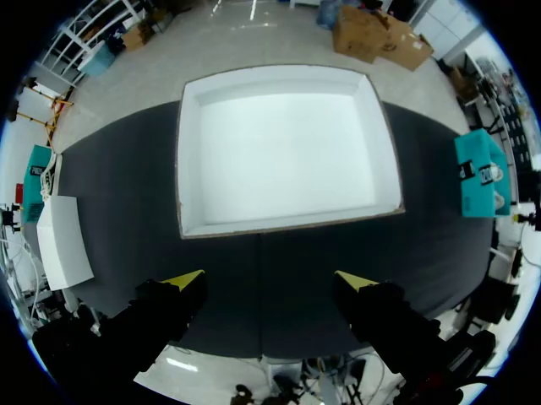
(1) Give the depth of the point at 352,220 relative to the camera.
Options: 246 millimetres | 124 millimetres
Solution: 246 millimetres
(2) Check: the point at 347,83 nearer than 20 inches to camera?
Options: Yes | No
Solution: Yes
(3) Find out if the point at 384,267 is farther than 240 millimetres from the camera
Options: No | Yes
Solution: Yes
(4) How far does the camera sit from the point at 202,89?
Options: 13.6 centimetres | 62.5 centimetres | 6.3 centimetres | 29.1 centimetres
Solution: 29.1 centimetres
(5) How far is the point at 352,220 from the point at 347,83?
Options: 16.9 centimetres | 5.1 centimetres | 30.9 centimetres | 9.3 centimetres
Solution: 30.9 centimetres
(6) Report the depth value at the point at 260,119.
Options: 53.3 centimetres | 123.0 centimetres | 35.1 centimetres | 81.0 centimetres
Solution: 35.1 centimetres
